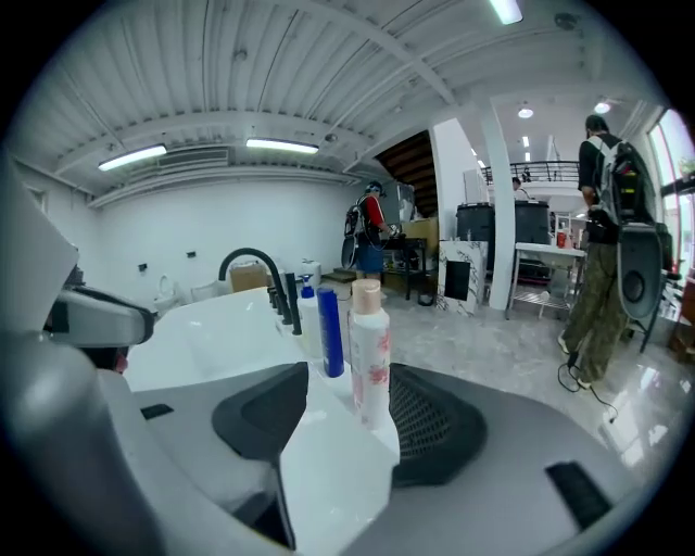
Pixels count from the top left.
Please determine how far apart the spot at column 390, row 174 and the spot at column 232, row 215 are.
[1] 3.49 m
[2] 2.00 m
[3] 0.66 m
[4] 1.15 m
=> 1
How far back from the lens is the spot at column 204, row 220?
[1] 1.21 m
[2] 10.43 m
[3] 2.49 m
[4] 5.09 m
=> 3
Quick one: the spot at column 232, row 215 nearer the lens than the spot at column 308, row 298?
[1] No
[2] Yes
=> 1
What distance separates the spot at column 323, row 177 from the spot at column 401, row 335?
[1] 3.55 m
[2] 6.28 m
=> 1
